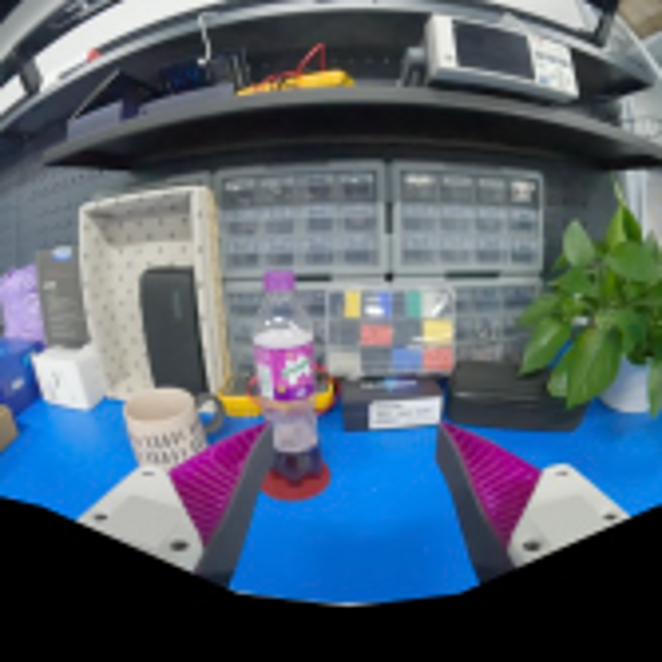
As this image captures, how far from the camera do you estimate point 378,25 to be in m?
0.42

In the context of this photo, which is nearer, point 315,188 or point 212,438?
point 212,438

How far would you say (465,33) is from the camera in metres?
0.27

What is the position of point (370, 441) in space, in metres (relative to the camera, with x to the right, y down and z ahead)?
(0.051, 0.151, 0.450)

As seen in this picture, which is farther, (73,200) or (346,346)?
(73,200)

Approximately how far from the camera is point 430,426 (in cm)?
47.3

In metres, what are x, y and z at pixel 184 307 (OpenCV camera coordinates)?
(-0.216, -0.031, 0.478)

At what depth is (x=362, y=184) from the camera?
49.5 cm

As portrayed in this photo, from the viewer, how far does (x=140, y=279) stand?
18.50 inches

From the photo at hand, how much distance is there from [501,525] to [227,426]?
0.47m

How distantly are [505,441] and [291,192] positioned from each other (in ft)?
1.59

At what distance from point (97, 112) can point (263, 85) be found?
310 millimetres

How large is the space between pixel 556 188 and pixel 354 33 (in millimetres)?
552

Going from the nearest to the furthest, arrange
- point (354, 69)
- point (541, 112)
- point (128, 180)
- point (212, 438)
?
point (541, 112) → point (212, 438) → point (354, 69) → point (128, 180)

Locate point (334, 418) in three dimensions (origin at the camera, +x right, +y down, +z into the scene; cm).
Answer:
(0.5, 13.2, 51.3)

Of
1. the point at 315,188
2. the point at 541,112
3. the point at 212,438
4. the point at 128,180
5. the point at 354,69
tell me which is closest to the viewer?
the point at 541,112

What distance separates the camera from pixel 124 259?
1.767 feet

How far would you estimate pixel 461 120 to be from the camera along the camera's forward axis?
0.40m

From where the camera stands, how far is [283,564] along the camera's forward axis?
258mm

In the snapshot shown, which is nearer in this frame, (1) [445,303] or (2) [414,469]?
(2) [414,469]

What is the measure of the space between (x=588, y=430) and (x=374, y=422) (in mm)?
324

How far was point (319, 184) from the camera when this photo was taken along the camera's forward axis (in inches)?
19.72

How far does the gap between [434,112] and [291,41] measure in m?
0.36
